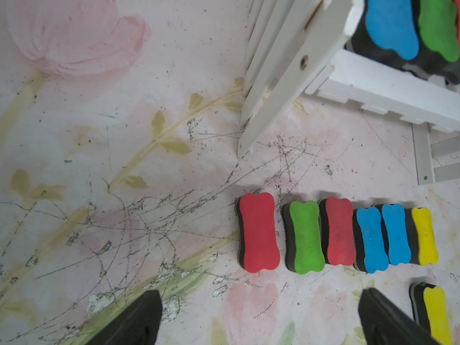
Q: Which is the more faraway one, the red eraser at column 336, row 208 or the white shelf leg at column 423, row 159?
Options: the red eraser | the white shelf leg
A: the white shelf leg
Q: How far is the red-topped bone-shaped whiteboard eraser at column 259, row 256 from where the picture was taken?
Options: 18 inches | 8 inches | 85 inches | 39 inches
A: 8 inches
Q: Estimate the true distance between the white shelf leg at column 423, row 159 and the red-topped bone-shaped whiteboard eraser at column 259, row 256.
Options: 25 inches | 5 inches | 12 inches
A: 12 inches
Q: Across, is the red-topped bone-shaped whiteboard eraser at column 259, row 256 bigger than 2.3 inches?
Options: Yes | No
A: No
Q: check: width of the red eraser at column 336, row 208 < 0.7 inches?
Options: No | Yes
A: No
